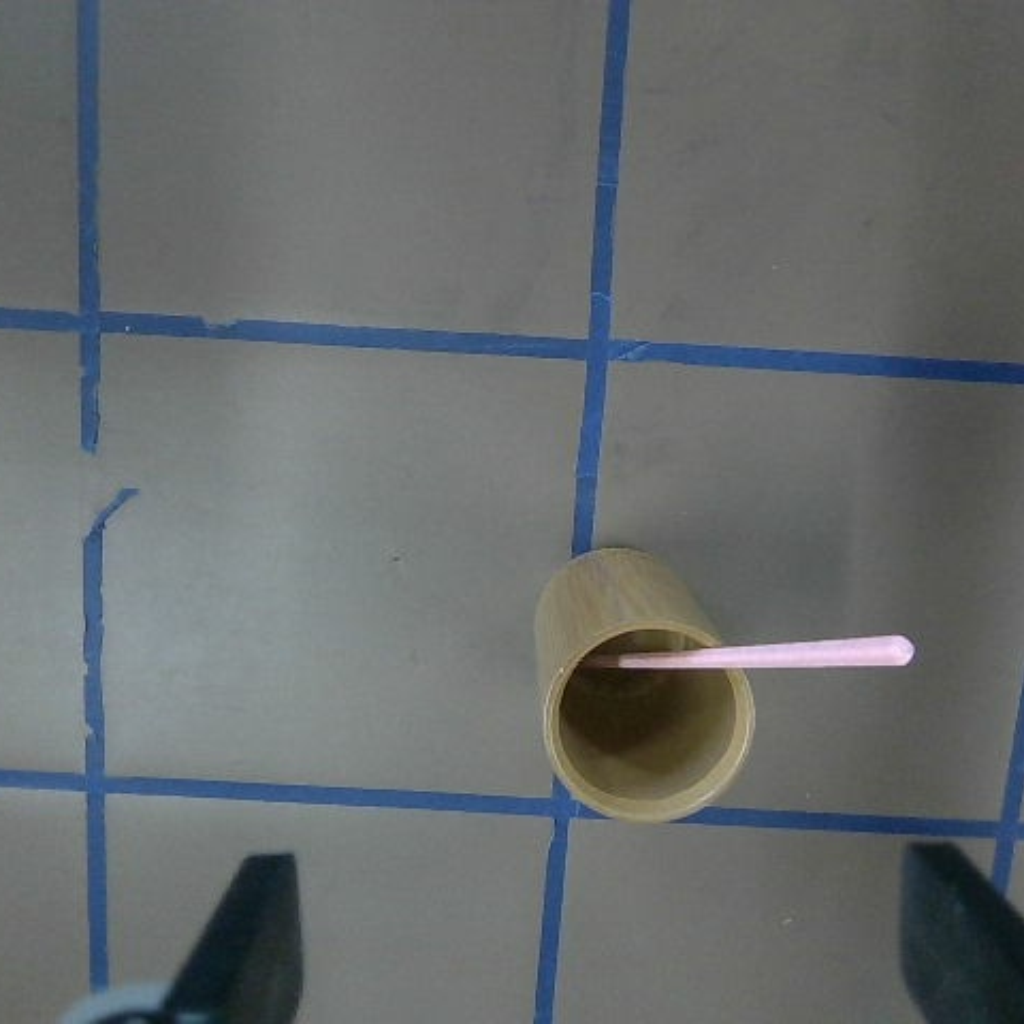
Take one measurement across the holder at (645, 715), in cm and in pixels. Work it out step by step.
Actual size ≈ 7.9 cm
Edges: (541, 693), (743, 676)
Size in the image = √((743 − 541)² + (693 − 676)²) = 203 px
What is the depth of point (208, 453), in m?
0.488
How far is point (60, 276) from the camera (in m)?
0.473
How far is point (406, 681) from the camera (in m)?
0.509
